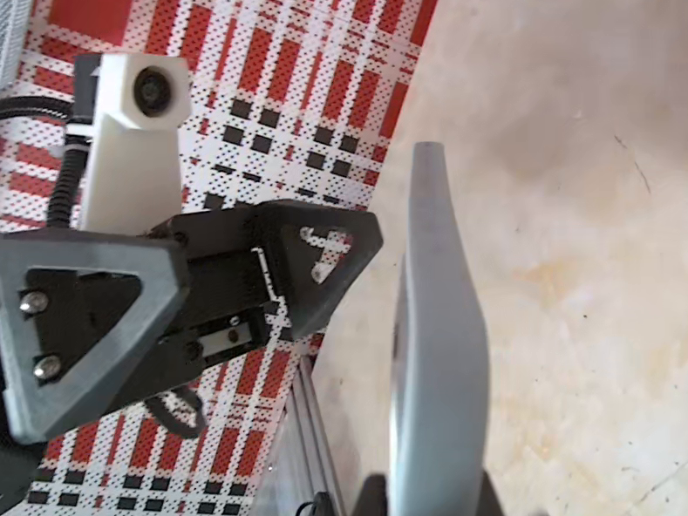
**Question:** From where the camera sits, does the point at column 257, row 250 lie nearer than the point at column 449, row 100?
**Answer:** Yes

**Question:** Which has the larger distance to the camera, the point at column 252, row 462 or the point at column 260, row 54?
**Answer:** The point at column 252, row 462

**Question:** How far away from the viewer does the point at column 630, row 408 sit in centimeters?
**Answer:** 27 cm

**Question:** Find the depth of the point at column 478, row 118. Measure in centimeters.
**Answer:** 47 cm

